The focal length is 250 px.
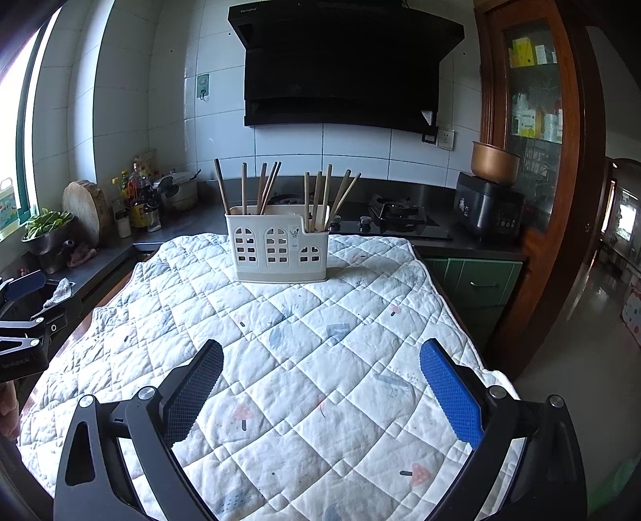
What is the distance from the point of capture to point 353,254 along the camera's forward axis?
2.038 feet

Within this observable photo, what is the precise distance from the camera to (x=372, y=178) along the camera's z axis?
1146 millimetres

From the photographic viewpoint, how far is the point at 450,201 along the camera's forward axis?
1.173 metres

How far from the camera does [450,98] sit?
35.86 inches

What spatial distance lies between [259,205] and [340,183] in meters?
0.783

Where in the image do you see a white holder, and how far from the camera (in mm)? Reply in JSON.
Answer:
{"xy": [275, 253], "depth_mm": 472}

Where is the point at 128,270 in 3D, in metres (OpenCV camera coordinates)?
(-0.723, -0.010, 0.732)

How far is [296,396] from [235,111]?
49.34 inches

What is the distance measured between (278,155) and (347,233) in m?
0.613

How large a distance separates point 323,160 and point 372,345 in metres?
1.018

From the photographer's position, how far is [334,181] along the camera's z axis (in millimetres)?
1156

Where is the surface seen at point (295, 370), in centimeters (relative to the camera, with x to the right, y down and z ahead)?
(-3.3, 13.3, 31.6)

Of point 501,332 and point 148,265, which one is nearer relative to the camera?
point 148,265

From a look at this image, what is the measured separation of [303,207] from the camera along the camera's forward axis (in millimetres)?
490

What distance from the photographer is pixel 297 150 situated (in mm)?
1101

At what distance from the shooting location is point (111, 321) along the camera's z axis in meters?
0.358

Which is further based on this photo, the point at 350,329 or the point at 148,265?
the point at 148,265

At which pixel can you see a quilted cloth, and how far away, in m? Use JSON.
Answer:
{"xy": [305, 361], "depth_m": 0.331}

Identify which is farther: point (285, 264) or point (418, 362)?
point (285, 264)
